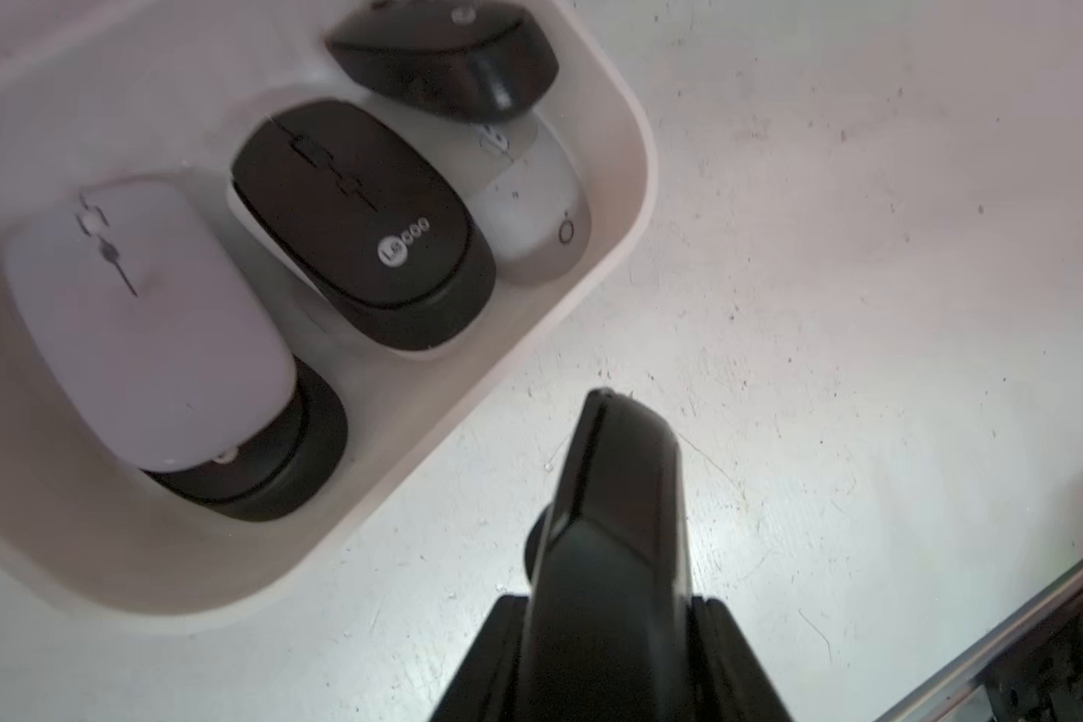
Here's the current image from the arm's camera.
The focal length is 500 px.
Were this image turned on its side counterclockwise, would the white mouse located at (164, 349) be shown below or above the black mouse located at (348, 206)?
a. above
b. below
b.
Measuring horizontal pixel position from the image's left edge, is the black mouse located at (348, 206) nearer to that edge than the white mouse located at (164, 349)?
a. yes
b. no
b.
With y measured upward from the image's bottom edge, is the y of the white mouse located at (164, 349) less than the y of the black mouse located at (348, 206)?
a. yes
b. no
a.
